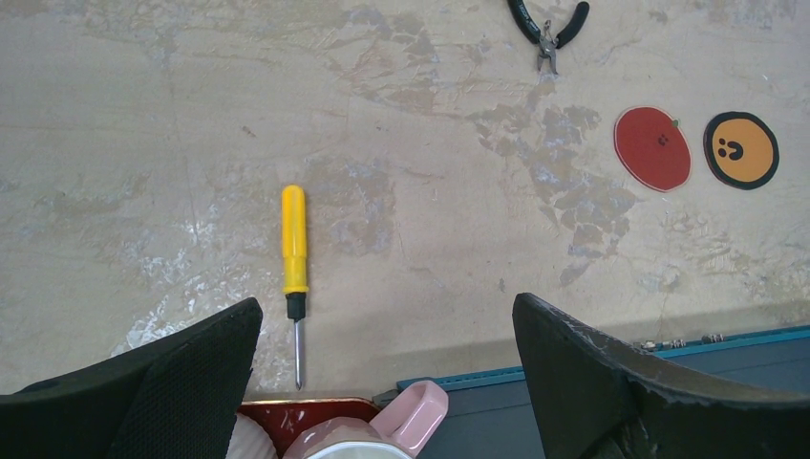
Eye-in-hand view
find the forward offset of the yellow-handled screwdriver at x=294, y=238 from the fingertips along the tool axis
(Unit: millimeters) 119 millimeters
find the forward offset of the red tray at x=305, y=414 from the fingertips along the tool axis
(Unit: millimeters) 16 millimeters
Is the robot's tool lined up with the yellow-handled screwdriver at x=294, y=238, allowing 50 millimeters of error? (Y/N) N
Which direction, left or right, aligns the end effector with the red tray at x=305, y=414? left
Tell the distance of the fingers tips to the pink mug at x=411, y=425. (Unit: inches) 3.7 inches
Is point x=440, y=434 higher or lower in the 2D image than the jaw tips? lower
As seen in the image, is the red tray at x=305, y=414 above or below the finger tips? below
